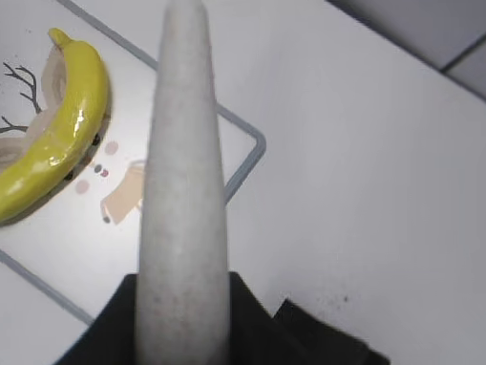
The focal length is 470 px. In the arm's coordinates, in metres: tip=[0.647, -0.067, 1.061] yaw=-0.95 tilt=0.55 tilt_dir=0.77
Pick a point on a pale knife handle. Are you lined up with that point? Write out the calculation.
Pale knife handle: pixel (183, 191)
Where the gripper would land: (183, 310)
Gap right in the picture ≈ 0.003 m
Gap up in the picture ≈ 0.025 m
Picture right, in the arm's axes = (cos(yaw), sin(yaw)) = (cos(-0.95), sin(-0.95)) = (0.582, -0.813)
Picture up, in the arm's axes = (-sin(yaw), cos(yaw)) = (0.813, 0.582)
Move = gap right × picture right + gap up × picture up = 0.003 × (0.582, -0.813) + 0.025 × (0.813, 0.582) = (0.022, 0.012) m
Goal = tip + move = (0.647, -0.067) + (0.022, 0.012) = (0.669, -0.055) m
Distance to move = √(0.022² + 0.012²) = 0.025 m
Lined up (within 0.02 m)? 0.025 ≥ 0.02, so no
